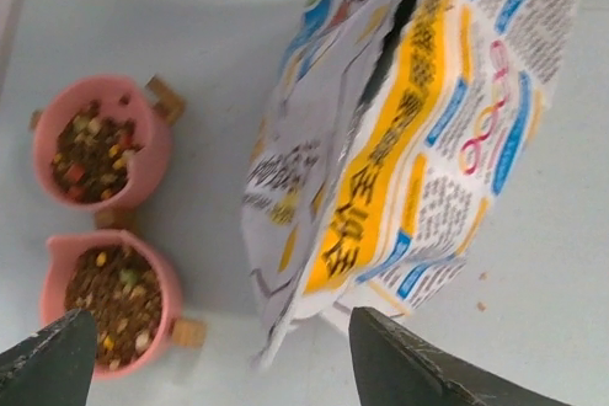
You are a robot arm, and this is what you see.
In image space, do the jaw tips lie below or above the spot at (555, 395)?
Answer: above
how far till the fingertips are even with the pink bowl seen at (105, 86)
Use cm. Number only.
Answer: 36.1
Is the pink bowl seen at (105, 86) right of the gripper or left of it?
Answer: left
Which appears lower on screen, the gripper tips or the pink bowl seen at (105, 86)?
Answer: the gripper tips
